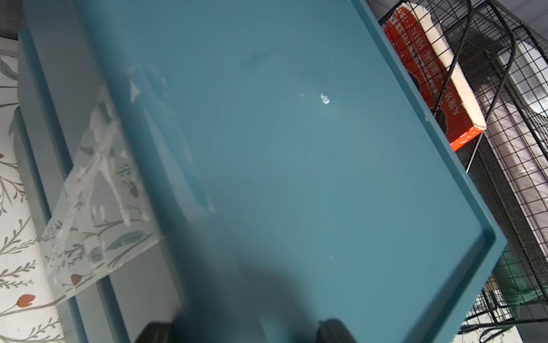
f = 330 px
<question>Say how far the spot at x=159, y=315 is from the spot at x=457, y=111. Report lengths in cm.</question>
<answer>27.4 centimeters.</answer>
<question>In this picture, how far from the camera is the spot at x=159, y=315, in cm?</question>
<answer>8.9 centimeters.</answer>
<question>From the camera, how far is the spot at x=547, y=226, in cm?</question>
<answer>41.1 centimeters.</answer>
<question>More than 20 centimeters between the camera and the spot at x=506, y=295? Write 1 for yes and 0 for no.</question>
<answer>1</answer>
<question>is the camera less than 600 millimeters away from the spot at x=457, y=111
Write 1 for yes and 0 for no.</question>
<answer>1</answer>
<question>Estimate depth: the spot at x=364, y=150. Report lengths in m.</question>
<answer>0.158 meters.</answer>
